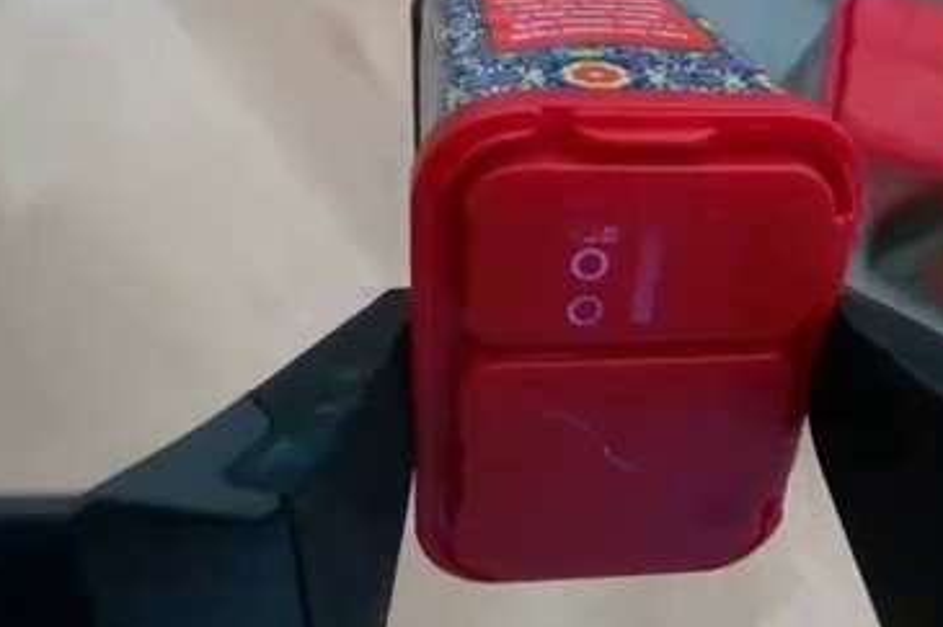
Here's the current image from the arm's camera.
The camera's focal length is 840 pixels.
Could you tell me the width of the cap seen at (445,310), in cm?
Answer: 4.4 cm
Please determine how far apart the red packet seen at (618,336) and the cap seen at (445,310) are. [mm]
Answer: 18 mm
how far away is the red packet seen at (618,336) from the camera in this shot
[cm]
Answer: 8.9 cm
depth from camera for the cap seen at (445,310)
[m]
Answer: 0.086 m
